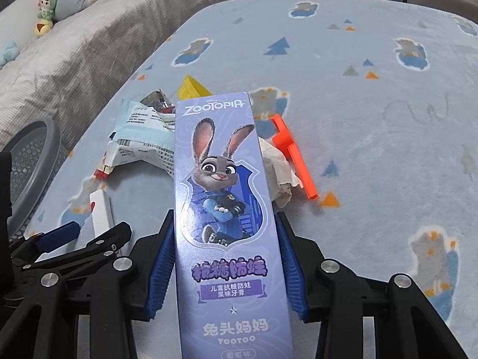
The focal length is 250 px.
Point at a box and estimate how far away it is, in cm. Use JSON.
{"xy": [234, 321], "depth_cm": 7.9}
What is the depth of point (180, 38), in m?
0.455
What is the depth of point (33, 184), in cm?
27.4
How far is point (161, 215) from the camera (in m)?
0.219
